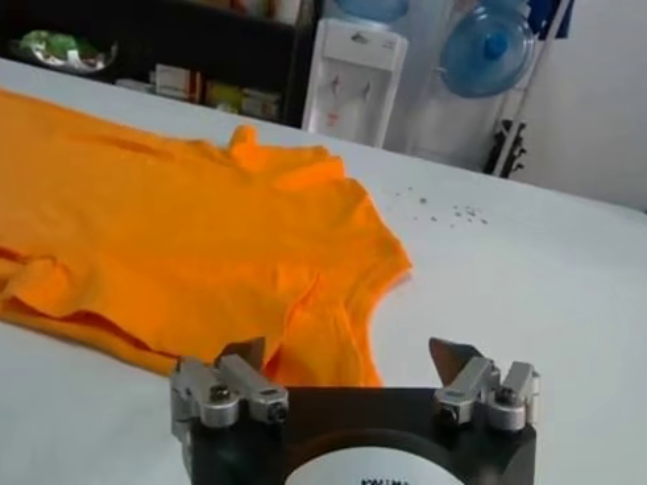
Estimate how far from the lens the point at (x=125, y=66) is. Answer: Around 1.9 meters.
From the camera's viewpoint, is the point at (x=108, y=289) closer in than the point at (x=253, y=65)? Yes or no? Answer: Yes.
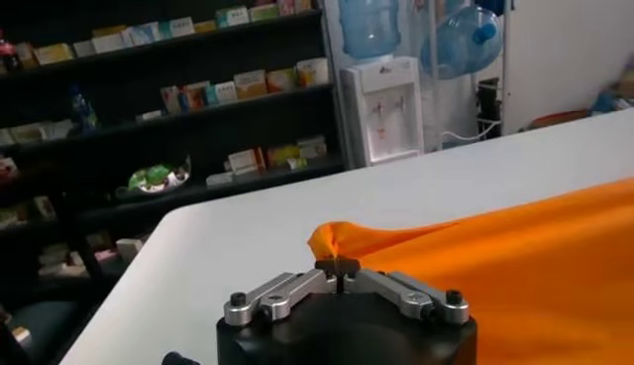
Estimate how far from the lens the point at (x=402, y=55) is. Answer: Around 1.7 meters.
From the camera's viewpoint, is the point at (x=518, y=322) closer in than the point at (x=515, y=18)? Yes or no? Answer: Yes.
